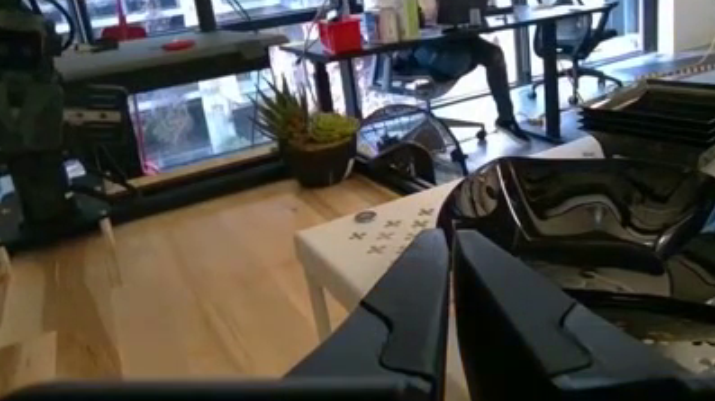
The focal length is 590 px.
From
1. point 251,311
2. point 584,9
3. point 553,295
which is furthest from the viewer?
point 584,9

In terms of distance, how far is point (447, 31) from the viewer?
8.562ft

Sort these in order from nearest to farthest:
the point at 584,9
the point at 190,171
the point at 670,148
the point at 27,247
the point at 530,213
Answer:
the point at 530,213 < the point at 670,148 < the point at 27,247 < the point at 190,171 < the point at 584,9

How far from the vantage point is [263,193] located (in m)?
0.760

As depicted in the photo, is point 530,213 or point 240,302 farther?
point 240,302

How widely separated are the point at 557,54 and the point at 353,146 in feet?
9.811

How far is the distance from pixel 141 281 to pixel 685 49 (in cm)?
494.6

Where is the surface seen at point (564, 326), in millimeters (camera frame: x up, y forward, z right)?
(-15, 68, 24)

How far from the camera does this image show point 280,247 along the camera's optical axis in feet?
1.980

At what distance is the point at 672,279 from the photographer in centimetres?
15.2

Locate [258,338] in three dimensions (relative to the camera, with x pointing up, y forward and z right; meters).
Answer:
(-0.104, 0.459, -0.074)

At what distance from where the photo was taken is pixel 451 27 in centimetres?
270.0

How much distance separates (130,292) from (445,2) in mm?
2623

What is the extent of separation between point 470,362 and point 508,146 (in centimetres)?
350.4

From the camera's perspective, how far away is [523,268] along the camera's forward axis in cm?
8.6

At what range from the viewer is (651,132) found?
9.30 inches

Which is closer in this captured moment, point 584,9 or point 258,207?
point 258,207

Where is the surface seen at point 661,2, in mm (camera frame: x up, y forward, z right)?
(1574, 4364, 2427)

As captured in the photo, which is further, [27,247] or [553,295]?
[27,247]

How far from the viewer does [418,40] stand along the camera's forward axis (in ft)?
8.249

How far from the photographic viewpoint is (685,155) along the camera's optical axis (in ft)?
0.755

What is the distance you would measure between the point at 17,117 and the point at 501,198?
0.461 meters
